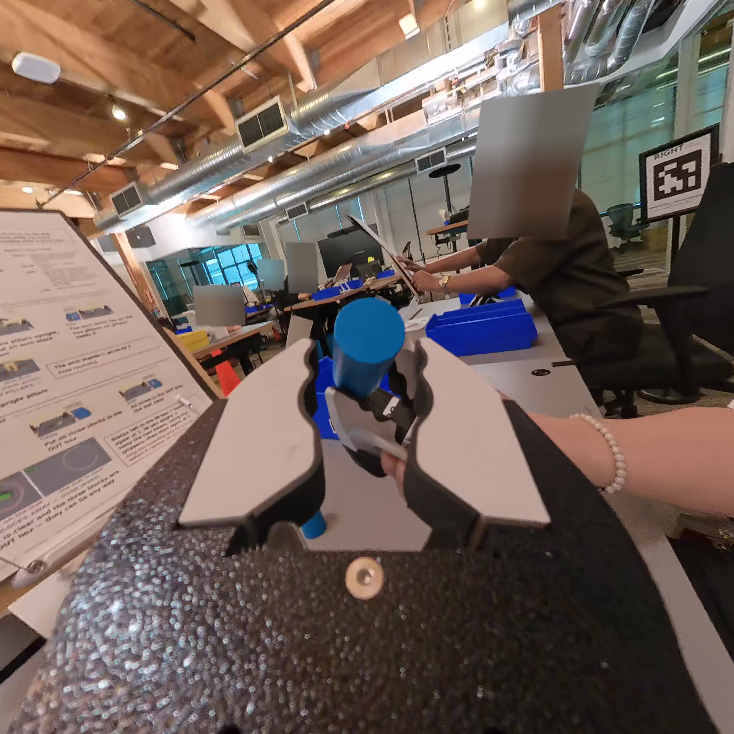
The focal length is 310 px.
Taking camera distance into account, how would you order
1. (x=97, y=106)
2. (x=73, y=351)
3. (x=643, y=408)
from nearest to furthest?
(x=73, y=351), (x=643, y=408), (x=97, y=106)

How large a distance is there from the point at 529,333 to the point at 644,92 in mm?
6959

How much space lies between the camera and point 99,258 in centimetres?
48.6

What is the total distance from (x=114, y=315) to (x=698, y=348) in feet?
5.001

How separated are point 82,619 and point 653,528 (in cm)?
40.1

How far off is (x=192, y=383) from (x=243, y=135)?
13.512ft

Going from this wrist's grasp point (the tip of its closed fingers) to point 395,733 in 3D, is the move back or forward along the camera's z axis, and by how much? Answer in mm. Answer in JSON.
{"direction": "back", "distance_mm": 107}

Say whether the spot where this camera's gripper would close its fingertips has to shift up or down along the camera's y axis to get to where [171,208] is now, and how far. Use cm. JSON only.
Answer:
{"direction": "up", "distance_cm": 249.1}

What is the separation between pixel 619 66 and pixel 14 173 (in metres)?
7.496

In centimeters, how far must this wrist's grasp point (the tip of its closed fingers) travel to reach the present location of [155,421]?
40.9

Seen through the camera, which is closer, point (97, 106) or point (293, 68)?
point (293, 68)

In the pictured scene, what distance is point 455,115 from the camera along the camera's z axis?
14.861 feet

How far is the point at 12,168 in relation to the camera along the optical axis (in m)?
4.007

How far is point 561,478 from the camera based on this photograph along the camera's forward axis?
6.9 cm

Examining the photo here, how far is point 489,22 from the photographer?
2.518m

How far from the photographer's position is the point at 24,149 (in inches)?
160.24

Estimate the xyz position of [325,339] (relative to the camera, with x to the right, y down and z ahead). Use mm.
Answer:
(-513, -343, 3806)

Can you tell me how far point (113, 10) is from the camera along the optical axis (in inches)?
99.27

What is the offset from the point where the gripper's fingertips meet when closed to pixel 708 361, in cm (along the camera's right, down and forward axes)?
(102.7, -0.7, 78.3)

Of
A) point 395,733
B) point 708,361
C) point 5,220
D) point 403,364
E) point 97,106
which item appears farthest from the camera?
point 97,106

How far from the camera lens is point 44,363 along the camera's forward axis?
1.222 feet

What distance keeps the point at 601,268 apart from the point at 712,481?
95.6 centimetres

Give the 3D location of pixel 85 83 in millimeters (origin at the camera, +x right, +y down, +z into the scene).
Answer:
(-2467, -2481, 2695)

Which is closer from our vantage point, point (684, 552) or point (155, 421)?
point (684, 552)

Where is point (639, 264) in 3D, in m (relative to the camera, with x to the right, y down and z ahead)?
(3.798, -1.428, 4.300)

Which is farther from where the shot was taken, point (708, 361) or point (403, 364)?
point (708, 361)

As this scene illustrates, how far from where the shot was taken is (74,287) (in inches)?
17.21
